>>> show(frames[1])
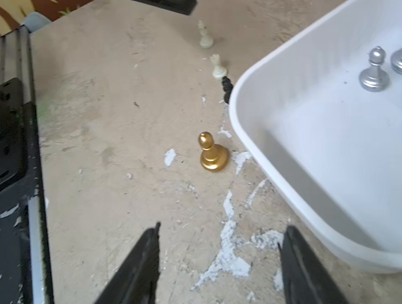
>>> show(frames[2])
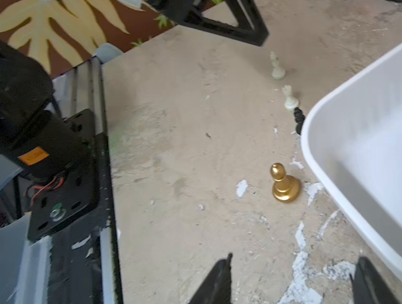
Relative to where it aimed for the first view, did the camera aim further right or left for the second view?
Left.
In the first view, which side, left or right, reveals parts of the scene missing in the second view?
Right.
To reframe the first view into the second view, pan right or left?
Left.
